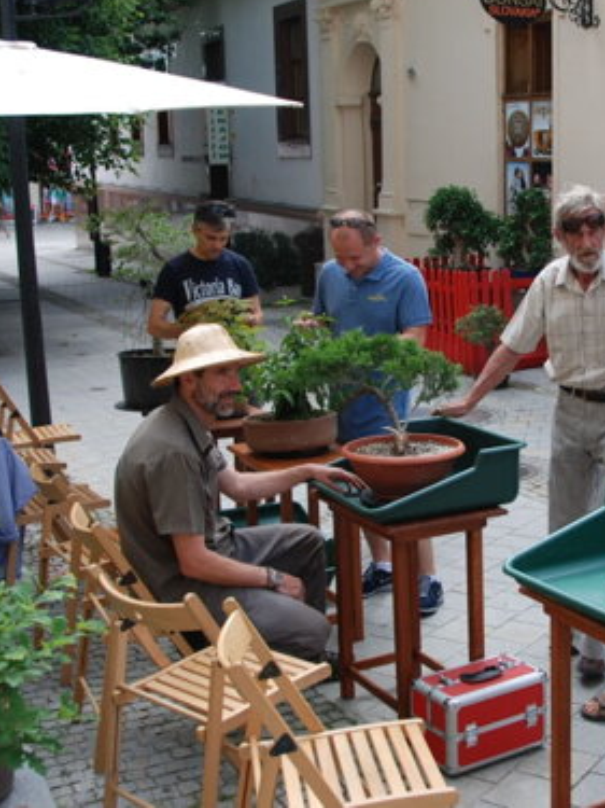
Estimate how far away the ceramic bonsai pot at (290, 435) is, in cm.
485.2
